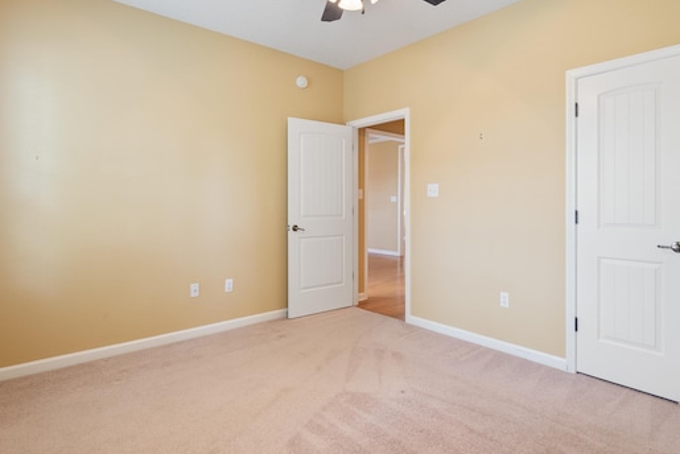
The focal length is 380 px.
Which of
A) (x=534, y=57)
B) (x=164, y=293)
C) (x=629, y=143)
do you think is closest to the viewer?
(x=629, y=143)

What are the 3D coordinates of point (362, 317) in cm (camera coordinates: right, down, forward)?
(25, 95, 404)

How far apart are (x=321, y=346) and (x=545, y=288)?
1835mm

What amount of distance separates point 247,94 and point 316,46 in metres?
0.85

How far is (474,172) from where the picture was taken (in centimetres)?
318

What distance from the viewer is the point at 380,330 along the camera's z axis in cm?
360

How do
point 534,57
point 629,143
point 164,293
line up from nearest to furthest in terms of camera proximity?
point 629,143 → point 534,57 → point 164,293

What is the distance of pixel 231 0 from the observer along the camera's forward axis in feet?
9.48

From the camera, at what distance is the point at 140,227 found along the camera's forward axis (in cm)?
316

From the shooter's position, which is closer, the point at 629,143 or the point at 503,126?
the point at 629,143

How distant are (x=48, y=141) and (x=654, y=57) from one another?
161 inches

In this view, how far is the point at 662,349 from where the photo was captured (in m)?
2.28

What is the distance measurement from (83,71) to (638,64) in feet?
12.7

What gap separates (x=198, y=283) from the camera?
350 cm

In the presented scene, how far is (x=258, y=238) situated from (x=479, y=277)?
216 cm

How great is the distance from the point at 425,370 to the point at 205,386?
4.99 feet

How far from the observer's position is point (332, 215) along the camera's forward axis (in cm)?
425

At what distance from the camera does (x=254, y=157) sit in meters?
3.79

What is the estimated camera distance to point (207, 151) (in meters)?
3.49

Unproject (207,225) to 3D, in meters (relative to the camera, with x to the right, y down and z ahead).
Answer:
(-1.22, -0.03, 3.53)

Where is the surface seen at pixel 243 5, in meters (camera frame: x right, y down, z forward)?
(-0.77, -1.78, 2.97)

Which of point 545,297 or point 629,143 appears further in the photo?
point 545,297
